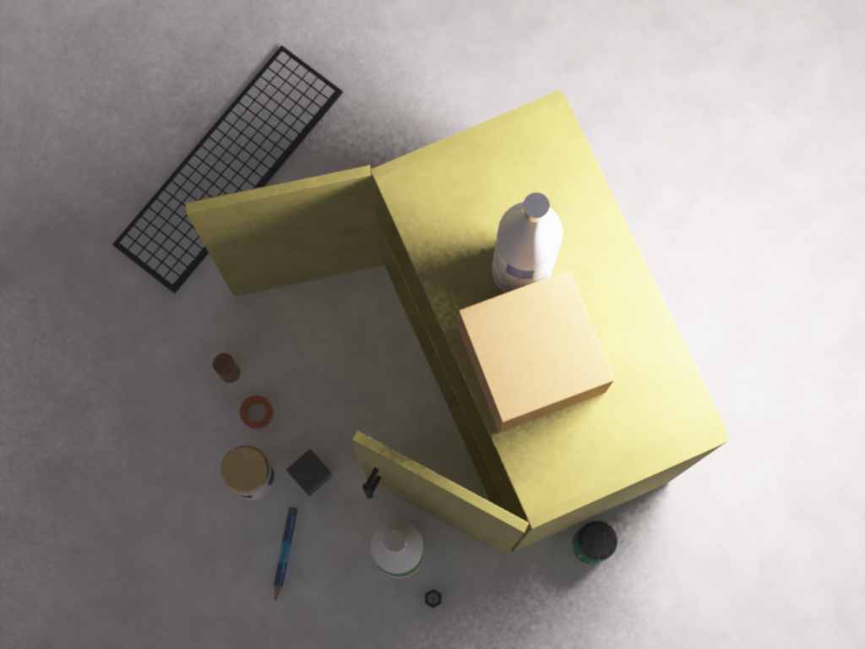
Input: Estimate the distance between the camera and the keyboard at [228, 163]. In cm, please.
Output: Approximately 257 centimetres
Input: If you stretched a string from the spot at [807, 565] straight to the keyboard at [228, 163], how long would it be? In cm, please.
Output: Approximately 112 centimetres
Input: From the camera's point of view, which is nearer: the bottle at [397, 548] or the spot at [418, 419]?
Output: The bottle at [397, 548]
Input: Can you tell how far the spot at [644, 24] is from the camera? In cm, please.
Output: Approximately 264 centimetres
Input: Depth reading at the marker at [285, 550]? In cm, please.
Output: Approximately 245 centimetres
